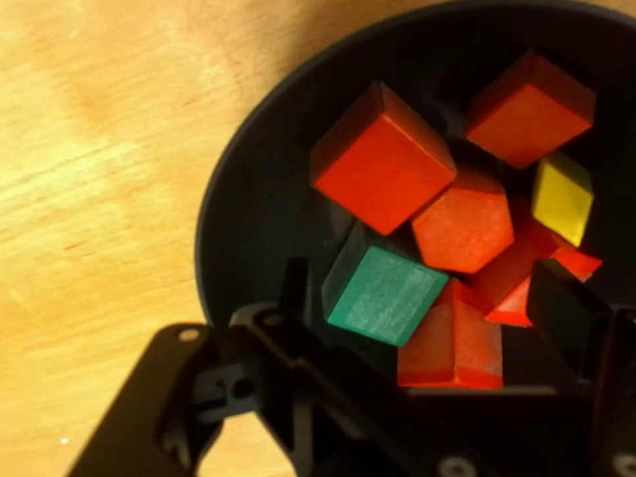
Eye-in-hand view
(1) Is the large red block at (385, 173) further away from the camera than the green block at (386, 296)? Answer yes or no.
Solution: no
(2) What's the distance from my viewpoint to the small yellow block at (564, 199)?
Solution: 0.175 metres
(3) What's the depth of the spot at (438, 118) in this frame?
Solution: 0.183 metres
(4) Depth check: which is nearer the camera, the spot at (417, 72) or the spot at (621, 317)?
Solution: the spot at (621, 317)
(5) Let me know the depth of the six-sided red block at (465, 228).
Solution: 0.178 metres
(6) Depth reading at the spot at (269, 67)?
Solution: 0.187 metres
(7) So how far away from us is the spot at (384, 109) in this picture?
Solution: 0.154 metres
